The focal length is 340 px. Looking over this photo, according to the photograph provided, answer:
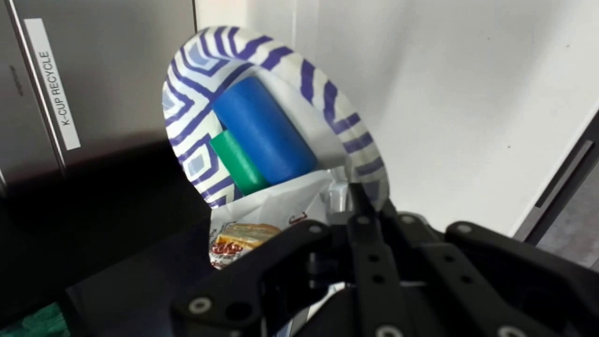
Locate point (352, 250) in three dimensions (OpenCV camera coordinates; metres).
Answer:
(0.015, 0.024, 0.101)

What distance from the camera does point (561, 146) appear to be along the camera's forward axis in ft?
0.646

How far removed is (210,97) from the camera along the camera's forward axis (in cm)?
20.5

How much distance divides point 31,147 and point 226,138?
22.9 centimetres

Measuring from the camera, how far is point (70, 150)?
344 mm

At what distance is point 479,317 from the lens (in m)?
0.073

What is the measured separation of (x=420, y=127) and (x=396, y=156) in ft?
0.104

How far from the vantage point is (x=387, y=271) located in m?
0.092

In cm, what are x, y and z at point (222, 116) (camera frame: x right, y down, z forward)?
(-4.6, -3.1, 20.0)

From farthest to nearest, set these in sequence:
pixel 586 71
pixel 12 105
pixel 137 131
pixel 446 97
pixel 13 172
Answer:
1. pixel 137 131
2. pixel 13 172
3. pixel 12 105
4. pixel 446 97
5. pixel 586 71

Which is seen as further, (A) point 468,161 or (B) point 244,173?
(A) point 468,161

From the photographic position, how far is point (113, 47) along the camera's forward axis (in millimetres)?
333

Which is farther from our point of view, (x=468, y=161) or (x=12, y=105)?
(x=12, y=105)

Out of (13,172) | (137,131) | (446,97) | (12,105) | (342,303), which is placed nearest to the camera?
(342,303)

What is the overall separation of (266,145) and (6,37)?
0.808 ft

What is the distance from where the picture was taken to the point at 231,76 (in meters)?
0.191

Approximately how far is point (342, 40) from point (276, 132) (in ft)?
0.403

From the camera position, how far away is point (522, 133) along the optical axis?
0.681 ft

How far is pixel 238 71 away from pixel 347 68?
116 mm

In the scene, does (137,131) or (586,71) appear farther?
(137,131)

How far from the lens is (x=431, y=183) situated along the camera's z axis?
25.8cm

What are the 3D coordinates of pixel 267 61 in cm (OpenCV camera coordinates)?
(-1.3, -4.2, 13.3)

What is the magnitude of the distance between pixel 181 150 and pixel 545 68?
0.728ft
